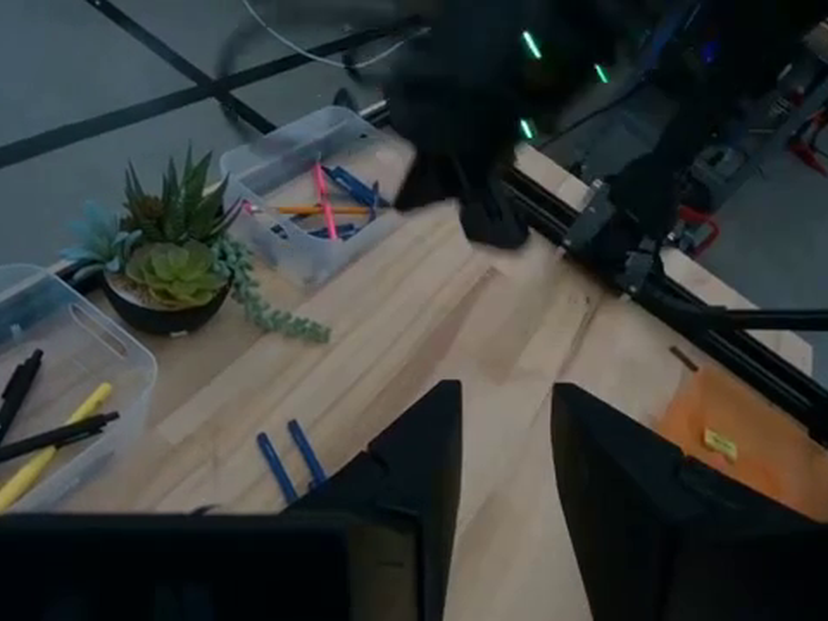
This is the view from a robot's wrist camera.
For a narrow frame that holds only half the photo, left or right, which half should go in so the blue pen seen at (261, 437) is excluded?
Right
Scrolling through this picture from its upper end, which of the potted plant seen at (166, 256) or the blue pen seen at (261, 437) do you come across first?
The potted plant
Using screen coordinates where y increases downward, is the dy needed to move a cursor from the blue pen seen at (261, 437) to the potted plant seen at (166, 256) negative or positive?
Negative
